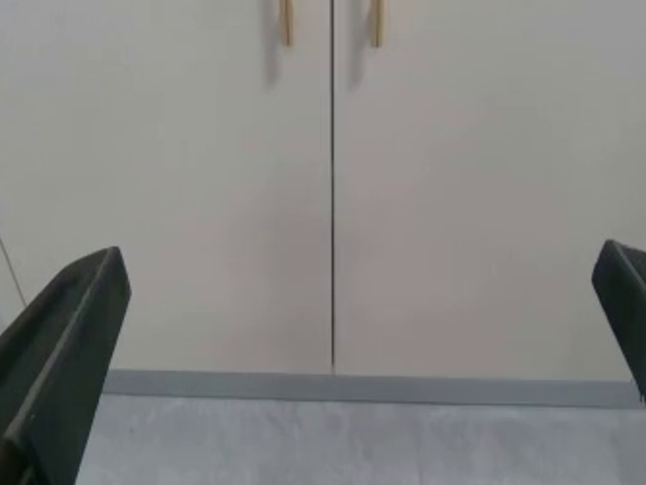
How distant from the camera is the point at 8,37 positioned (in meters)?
0.637

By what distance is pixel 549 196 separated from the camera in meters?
0.723

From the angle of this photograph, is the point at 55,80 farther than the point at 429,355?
No

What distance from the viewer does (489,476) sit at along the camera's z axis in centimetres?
87.7

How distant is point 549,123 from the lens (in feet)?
2.211

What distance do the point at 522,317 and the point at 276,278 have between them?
0.331 m

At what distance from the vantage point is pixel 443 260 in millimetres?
780

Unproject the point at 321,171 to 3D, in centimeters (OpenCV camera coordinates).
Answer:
(-0.2, -7.9, 71.6)

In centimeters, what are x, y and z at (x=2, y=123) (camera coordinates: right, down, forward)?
(-35.0, -13.0, 68.7)

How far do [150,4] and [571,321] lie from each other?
2.089 feet

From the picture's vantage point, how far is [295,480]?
2.871 ft

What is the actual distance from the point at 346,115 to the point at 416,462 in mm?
521

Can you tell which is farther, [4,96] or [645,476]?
[645,476]

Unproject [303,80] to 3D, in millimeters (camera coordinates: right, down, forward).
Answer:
(-20, -166, 658)

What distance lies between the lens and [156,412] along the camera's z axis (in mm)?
976

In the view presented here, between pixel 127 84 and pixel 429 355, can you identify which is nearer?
pixel 127 84

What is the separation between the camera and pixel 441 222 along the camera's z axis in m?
0.749

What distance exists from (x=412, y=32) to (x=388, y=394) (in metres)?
0.577

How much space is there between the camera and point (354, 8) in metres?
0.617

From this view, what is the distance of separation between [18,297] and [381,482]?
561 millimetres

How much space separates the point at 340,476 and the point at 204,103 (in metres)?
0.548
